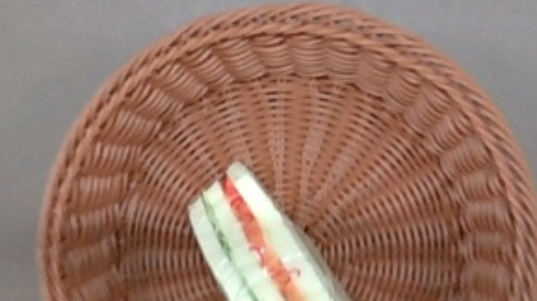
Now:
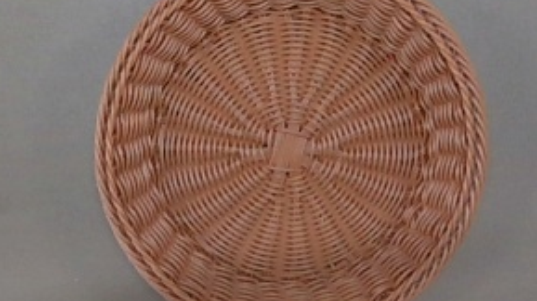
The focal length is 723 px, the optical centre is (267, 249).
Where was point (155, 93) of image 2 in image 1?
[131, 155]
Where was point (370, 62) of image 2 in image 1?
[407, 161]
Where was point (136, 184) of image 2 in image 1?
[90, 264]
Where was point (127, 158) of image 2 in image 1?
[82, 232]
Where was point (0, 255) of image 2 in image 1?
out of view
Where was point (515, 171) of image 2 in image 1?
out of view
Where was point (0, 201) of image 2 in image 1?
out of view
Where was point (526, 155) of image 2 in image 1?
out of view
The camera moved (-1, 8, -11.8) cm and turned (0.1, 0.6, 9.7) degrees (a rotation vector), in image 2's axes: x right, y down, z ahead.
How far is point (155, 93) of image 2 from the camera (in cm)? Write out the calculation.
Same point in image 1: (131, 155)
Lens distortion: small
Without the rotation = (131, 155) rotated by (-0.1, -0.6, -9.7) degrees = (109, 181)
Parallax in y = 181 - 93 = 88 px
Pixels from centre = 181 - 249 = -68 px
Depth = (focal length * move down - pixels from centre * move ahead) / parallax = (723 * 8 - (-68) * (-11.8)) / 88 = (5784 - 802.4) / 88 = 4981.6 / 88 = 56.6 cm
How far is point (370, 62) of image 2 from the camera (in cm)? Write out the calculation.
Same point in image 1: (407, 161)
Lens distortion: small
Without the rotation = (407, 161) rotated by (-0.1, -0.6, -9.7) degrees = (382, 141)
Parallax in y = 141 - 62 = 79 px
Pixels from centre = 141 - 249 = -108 px
Depth = (focal length * move down - pixels from centre * move ahead) / parallax = (723 * 8 - (-108) * (-11.8)) / 79 = (5784 - 1274.4) / 79 = 4509.6 / 79 = 57.1 cm
